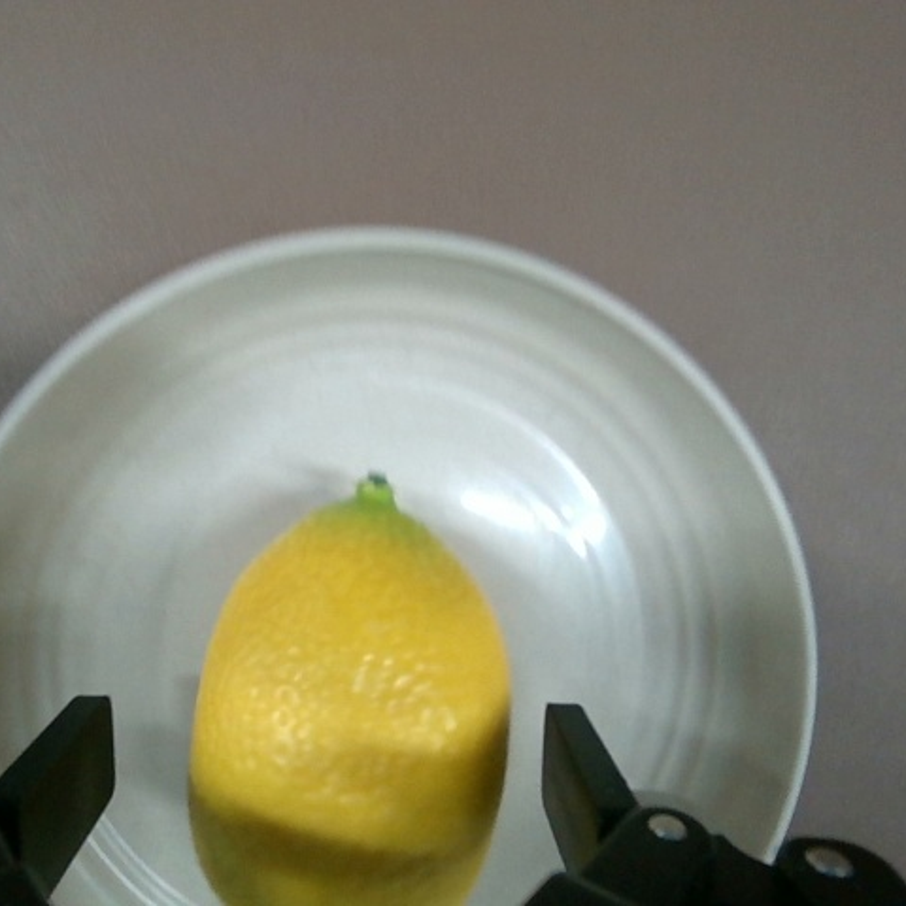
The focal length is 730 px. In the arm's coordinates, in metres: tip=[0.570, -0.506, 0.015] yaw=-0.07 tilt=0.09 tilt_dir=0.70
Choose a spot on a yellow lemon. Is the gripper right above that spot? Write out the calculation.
Yellow lemon: pixel (353, 701)
Going straight down, the gripper lands at: (329, 737)
Offset right in the image ≈ 0.004 m
Offset up in the image ≈ 0.022 m
Image right, in the arm's axes = (cos(yaw), sin(yaw)) = (cos(-0.07), sin(-0.07)) = (0.998, -0.070)
Image up, in the arm's axes = (-sin(yaw), cos(yaw)) = (0.070, 0.998)
Move = offset right × image right + offset up × image up = 0.004 × (0.998, -0.070) + 0.022 × (0.070, 0.998) = (0.006, 0.022) m
Target = tip + move = (0.570, -0.506) + (0.006, 0.022) = (0.576, -0.484) m
Distance to move = √(0.006² + 0.022²) = 0.023 m
Lined up (within 0.02 m)? 0.023 ≥ 0.02, so no
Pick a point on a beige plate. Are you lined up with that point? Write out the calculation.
Beige plate: pixel (616, 474)
Going straight down, the gripper lands at: (329, 737)
Offset right in the image ≈ 0.068 m
Offset up in the image ≈ 0.058 m
Image right, in the arm's axes = (cos(yaw), sin(yaw)) = (cos(-0.07), sin(-0.07)) = (0.998, -0.070)
Image up, in the arm's axes = (-sin(yaw), cos(yaw)) = (0.070, 0.998)
Move = offset right × image right + offset up × image up = 0.068 × (0.998, -0.070) + 0.058 × (0.070, 0.998) = (0.072, 0.053) m
Target = tip + move = (0.570, -0.506) + (0.072, 0.053) = (0.642, -0.453) m
Distance to move = √(0.072² + 0.053²) = 0.089 m
Lined up (within 0.02 m)? 0.089 ≥ 0.02, so no
